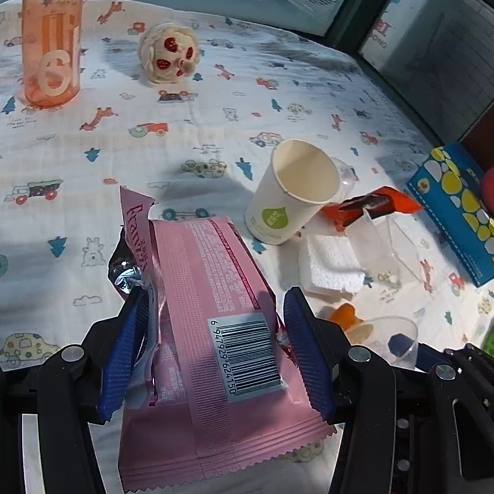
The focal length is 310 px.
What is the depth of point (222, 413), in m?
0.085
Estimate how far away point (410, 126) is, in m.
0.603
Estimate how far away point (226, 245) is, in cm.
14.2
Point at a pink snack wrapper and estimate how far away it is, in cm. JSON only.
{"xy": [215, 399], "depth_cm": 8.7}
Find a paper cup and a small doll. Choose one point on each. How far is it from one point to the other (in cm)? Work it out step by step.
Paper cup: pixel (302, 179), depth ~ 28.8 cm
Small doll: pixel (168, 50), depth ~ 35.3 cm
Gap in the image plane ~ 22.8 cm
Depth gap = 35.3 - 28.8 = 6.5 cm
Straight-line distance = sqrt(gap in the image plane**2 + depth gap**2) = sqrt(22.8**2 + 6.5**2) = 23.7 cm
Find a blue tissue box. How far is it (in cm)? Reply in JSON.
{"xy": [439, 188], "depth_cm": 38.6}
